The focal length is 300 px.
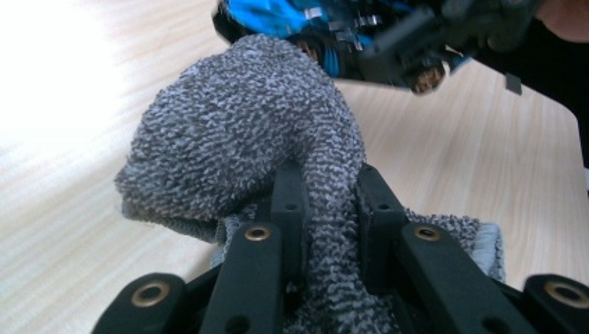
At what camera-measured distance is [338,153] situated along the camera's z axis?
8.5 centimetres

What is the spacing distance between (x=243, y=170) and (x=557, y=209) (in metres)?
0.31

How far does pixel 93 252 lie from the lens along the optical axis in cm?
15.7

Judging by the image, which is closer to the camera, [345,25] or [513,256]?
[345,25]

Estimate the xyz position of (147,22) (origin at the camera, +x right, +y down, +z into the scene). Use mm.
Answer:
(-145, -142, 295)

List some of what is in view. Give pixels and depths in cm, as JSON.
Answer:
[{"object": "grey terry cloth", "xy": [238, 139], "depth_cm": 8.9}, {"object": "car", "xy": [278, 16], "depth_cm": 14.1}]

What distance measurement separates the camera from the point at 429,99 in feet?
1.09

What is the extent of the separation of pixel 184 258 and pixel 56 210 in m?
0.07

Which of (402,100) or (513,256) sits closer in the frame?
(513,256)

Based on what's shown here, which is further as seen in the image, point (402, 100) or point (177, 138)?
point (402, 100)

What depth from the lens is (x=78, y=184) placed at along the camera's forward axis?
0.18 m

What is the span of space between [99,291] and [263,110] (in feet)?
0.43

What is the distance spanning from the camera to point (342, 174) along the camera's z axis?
8.2cm

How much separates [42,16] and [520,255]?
44.0 cm

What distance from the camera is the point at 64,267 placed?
0.491ft

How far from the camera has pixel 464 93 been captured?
358 mm

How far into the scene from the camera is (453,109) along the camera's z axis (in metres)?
0.33

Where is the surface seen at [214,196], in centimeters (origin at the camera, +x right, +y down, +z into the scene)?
(-2.4, 0.9, 8.9)
